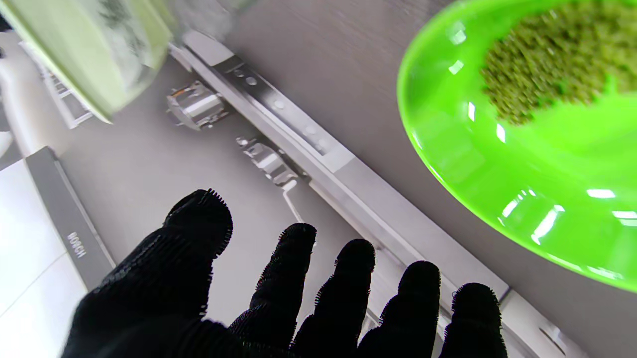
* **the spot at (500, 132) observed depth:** 18.8 cm.
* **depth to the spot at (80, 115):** 59.2 cm.
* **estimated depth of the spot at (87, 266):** 43.7 cm.
